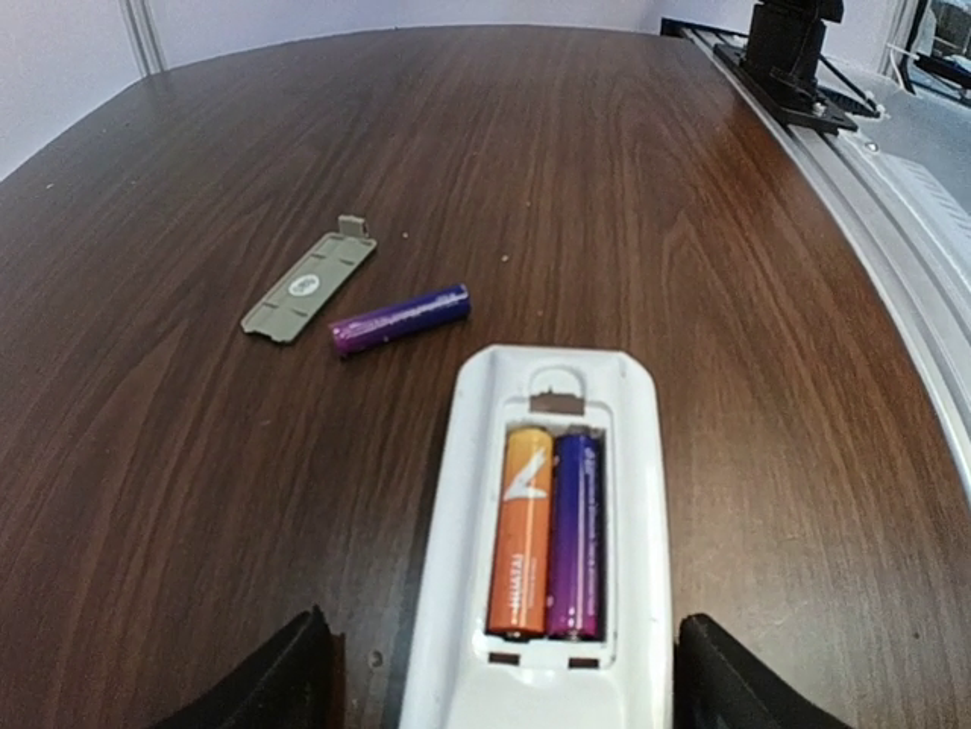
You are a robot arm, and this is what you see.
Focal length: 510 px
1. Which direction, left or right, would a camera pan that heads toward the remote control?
Right.
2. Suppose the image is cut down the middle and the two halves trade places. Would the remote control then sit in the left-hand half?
Yes.
